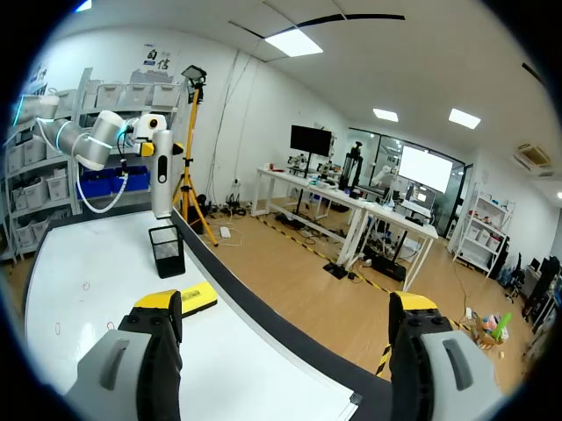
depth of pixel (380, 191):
305 cm.
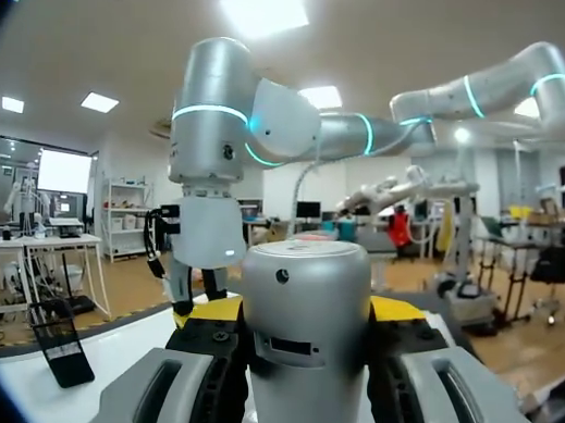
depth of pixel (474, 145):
368 cm.
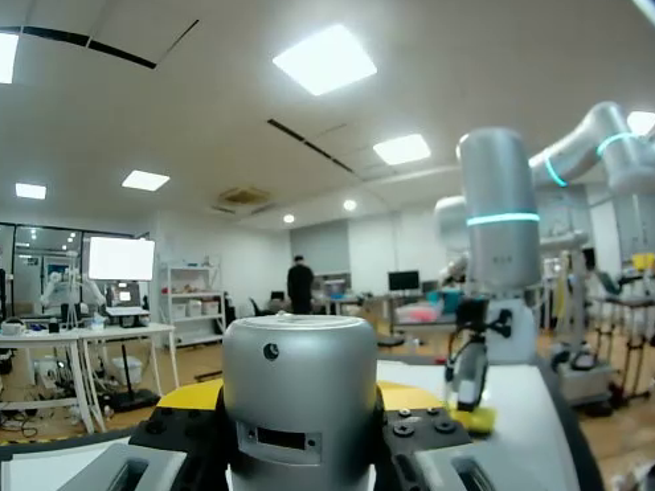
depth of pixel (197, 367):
317 cm.
